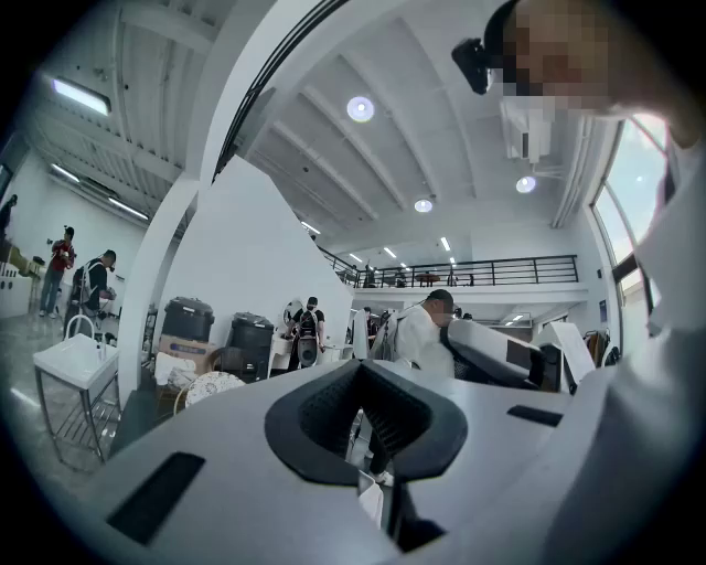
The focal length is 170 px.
Along the viewing direction, how far away is the surface at x=313, y=194 in m? Roughly is fine.
=> 6.4 metres
distance from the surface at x=264, y=136 to the surface at x=313, y=194 in m? Roughly is fine.
=> 3.0 metres
does the surface at x=432, y=275 exceed 7 metres in distance from the camera
=> no
What's the depth of the surface at x=405, y=139 in this frame in m? Roughly is fine.
=> 3.7 metres
How far off is the surface at x=330, y=266 from the surface at x=405, y=139 in m? Roughly is fine.
=> 4.1 metres
